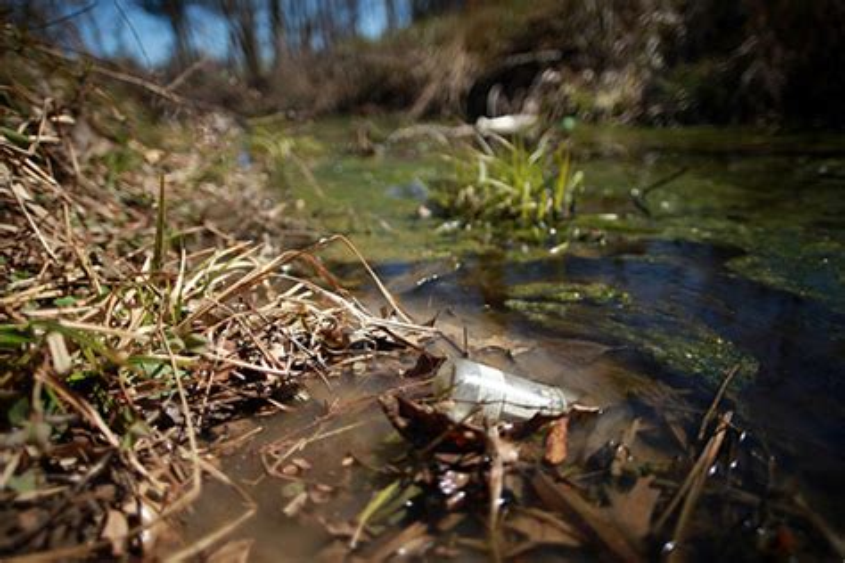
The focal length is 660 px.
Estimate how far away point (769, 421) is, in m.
0.666
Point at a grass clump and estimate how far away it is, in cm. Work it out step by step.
Position in the image: (512, 184)
Opposite edges: (439, 191), (582, 180)
Size in pixels = sqrt((582 - 439)**2 + (191 - 180)**2) = 143 px
Actual size ~ 31.4 cm
Distance from the camera = focal length * actual size / size in pixels = 660 * 31.4 / 143 = 144.9 cm
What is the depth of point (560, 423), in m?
0.648
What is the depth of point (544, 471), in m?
0.601
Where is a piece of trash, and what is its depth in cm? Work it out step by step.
Position in the image: (498, 394)
Opposite edges: (435, 383), (571, 405)
Size in pixels = sqrt((571 - 435)**2 + (405 - 383)**2) = 138 px
Actual size ~ 13.8 cm
Distance from the camera = focal length * actual size / size in pixels = 660 * 13.8 / 138 = 66.0 cm
